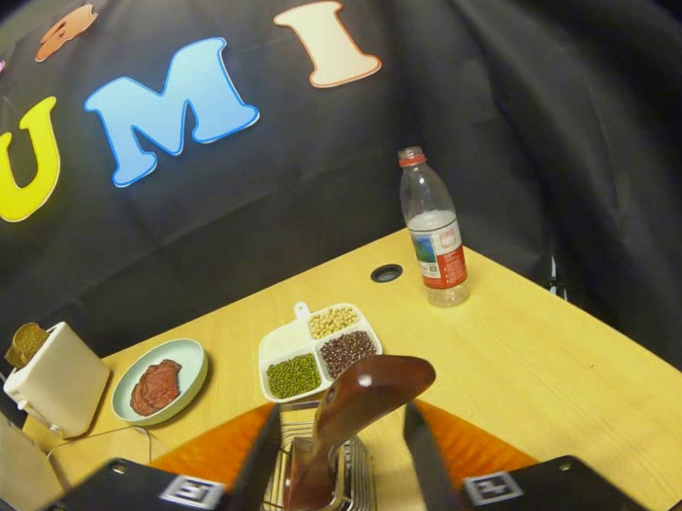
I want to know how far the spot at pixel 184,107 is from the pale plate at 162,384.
It comes to 592 millimeters.
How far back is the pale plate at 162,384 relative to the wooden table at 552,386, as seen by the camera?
167 millimeters more distance.
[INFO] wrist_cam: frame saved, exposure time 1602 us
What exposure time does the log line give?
The log line gives an exposure time of 1602 us.
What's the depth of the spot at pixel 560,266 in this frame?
610 millimeters, roughly.
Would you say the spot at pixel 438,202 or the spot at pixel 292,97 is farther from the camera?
The spot at pixel 292,97 is further away.
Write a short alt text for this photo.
A gripper reaches over a wooden table set with food, a toaster and a plastic bottle in front of a black curtain with colourful letters.
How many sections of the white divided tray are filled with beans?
Three sections.
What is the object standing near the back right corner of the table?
It is a clear plastic bottle with a red cap ring and a red and white label.
